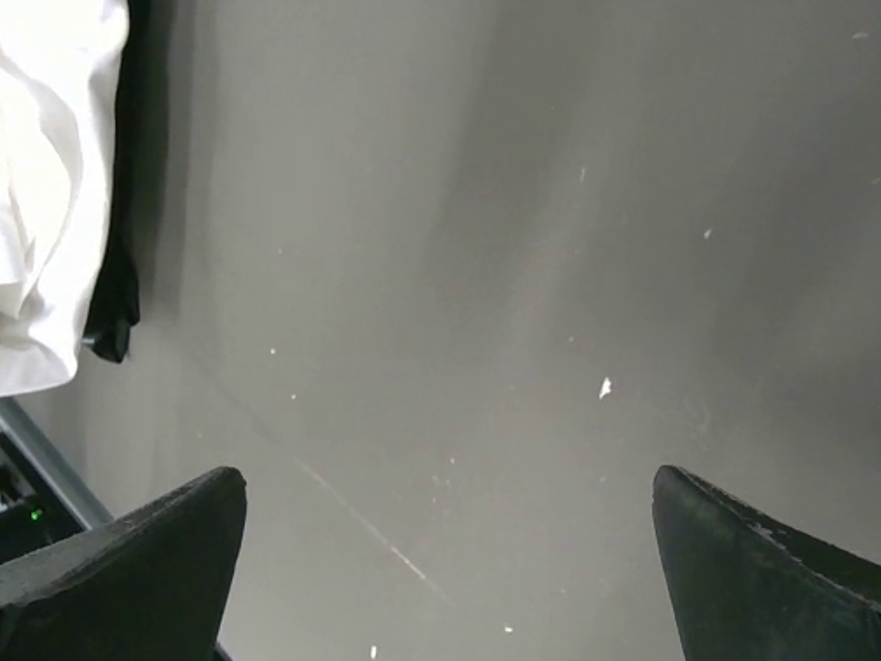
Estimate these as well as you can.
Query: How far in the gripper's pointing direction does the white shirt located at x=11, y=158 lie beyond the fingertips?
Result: 0.153 meters
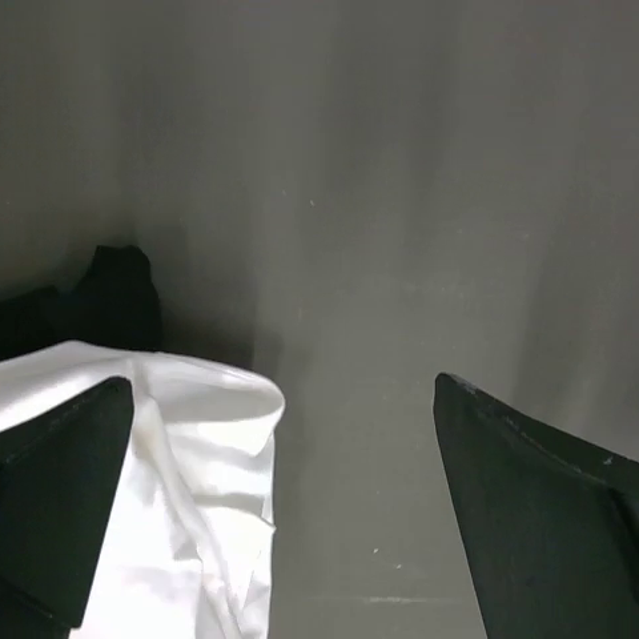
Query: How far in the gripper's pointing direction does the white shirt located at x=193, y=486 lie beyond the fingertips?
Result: 0.012 meters
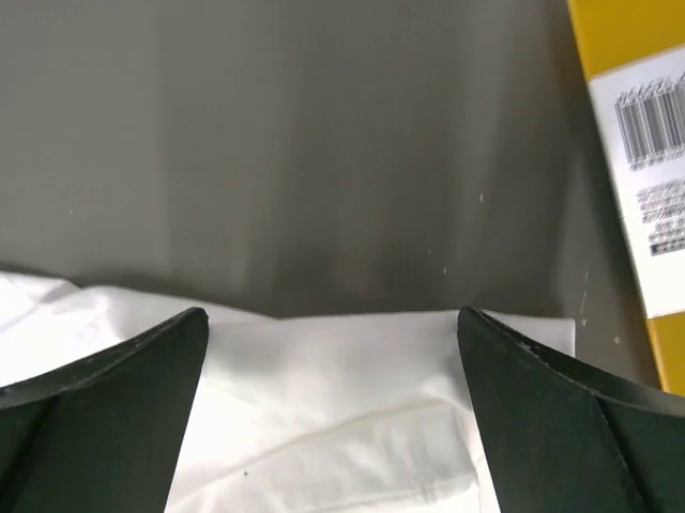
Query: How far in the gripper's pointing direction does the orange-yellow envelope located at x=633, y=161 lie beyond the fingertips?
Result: 0.015 meters
